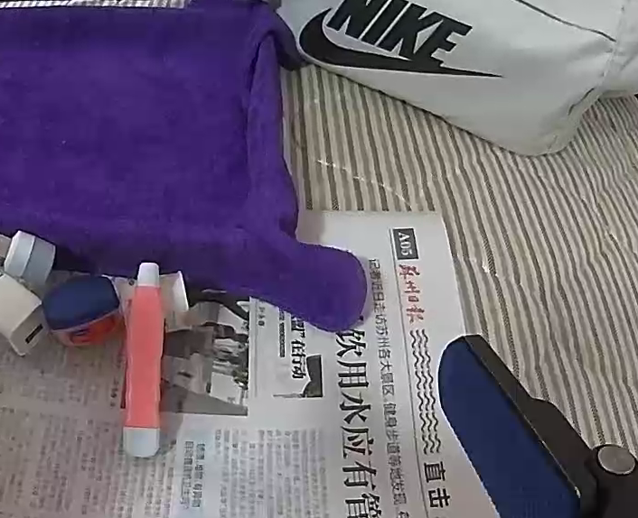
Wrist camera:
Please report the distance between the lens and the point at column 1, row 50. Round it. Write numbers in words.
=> thirty-six centimetres
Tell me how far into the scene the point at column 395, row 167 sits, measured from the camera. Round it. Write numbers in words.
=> thirty-seven centimetres
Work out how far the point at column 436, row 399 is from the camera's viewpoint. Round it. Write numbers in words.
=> twenty-eight centimetres
